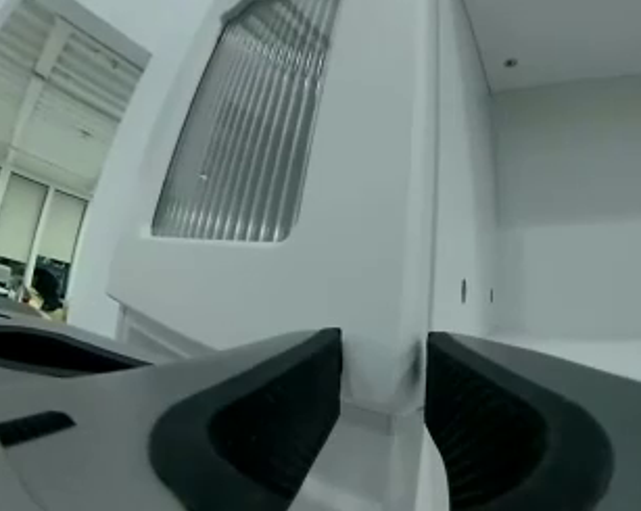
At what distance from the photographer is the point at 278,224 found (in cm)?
17.7

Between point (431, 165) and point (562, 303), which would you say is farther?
point (562, 303)

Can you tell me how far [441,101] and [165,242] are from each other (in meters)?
0.184

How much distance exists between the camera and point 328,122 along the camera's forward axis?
0.136 m

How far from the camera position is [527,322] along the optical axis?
0.965ft

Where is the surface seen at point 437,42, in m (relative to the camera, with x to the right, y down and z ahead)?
(0.054, -0.103, 0.124)

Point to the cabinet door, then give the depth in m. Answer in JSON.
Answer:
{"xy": [376, 142], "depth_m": 0.121}

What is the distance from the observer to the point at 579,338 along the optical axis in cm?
25.9

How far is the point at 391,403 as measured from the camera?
0.368ft

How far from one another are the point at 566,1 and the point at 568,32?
4.4cm

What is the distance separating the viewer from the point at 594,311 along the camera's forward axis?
0.827ft

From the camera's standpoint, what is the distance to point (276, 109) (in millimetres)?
198

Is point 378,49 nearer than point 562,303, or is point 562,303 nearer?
point 378,49

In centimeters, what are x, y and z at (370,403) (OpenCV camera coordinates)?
(1.7, 5.6, 11.6)

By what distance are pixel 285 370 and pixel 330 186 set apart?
0.077 m

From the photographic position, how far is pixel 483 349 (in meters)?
0.083

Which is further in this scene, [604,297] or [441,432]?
[604,297]

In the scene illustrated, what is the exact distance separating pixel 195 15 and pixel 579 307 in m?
1.731
